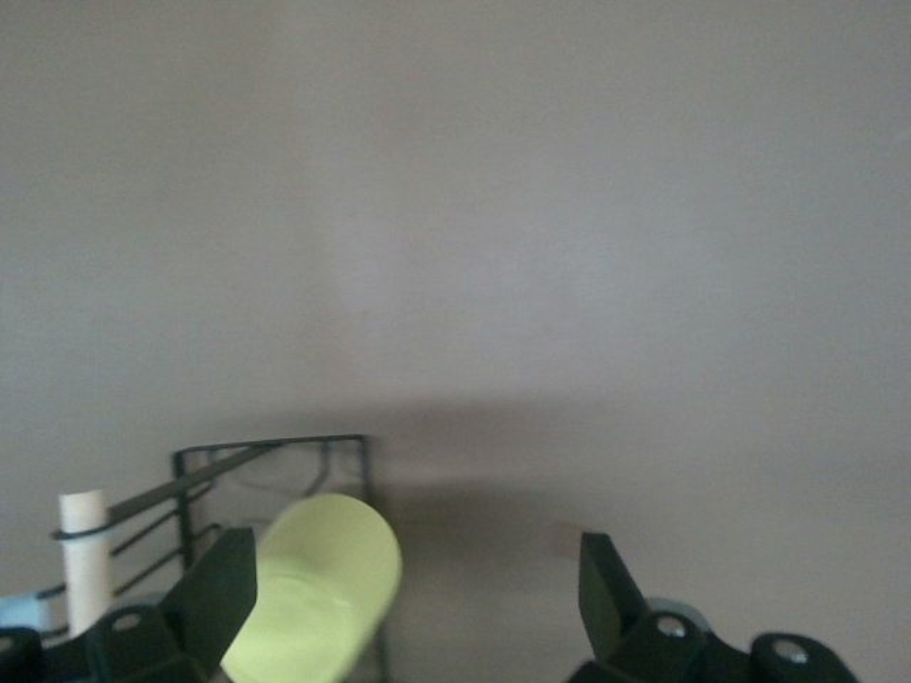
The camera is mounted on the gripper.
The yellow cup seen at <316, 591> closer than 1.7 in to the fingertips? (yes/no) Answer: No
